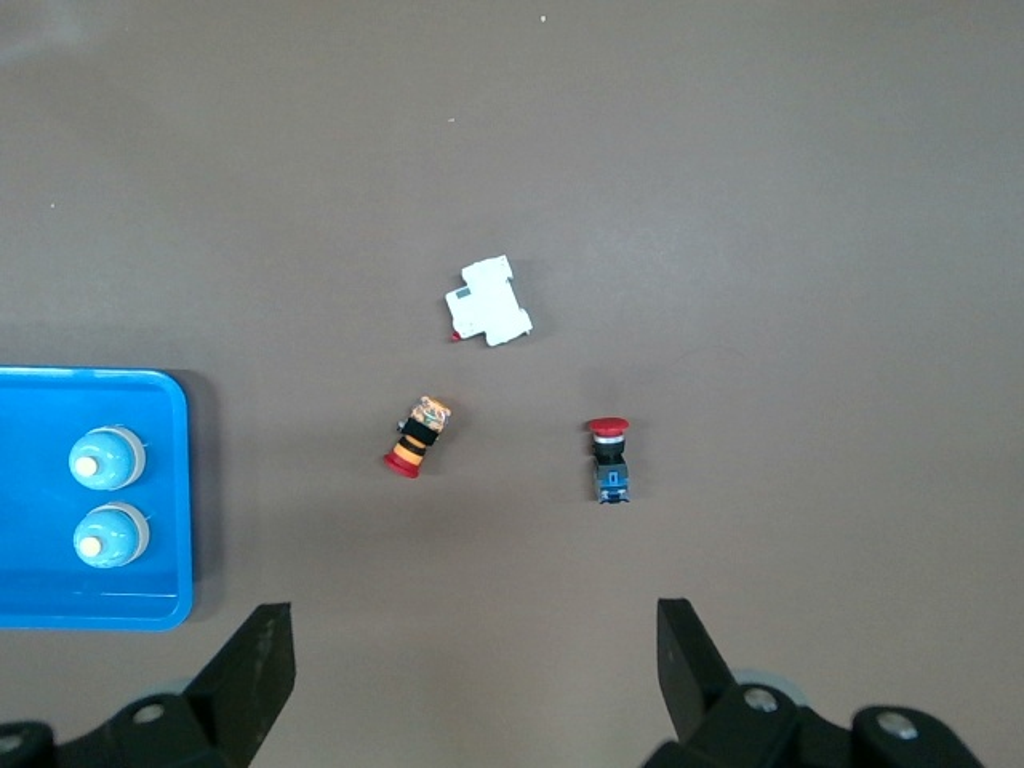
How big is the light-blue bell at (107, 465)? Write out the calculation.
Actual span ≈ 6.0 cm
Opposite edges: (107, 428), (107, 490)
Apparent span = 490 - 428 = 62 px
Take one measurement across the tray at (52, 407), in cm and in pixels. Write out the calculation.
Actual span ≈ 26.0 cm
Opposite edges: (96, 370), (96, 628)
Apparent span = 628 - 370 = 258 px
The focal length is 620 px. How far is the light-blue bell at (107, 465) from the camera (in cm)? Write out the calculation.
Distance = focal length * actual span / apparent span = 620 * 6.0 / 62 = 60.0 cm
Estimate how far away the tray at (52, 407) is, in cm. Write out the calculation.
Distance = focal length * actual span / apparent span = 620 * 26.0 / 258 = 62.5 cm
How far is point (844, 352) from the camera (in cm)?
60.5
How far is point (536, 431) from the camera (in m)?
0.619
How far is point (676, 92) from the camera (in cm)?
58.5
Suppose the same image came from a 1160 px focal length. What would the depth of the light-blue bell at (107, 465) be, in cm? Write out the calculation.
Distance = focal length * actual span / apparent span = 1160 * 6.0 / 62 = 112.3 cm
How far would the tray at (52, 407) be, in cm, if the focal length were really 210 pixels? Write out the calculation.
Distance = focal length * actual span / apparent span = 210 * 26.0 / 258 = 21.2 cm
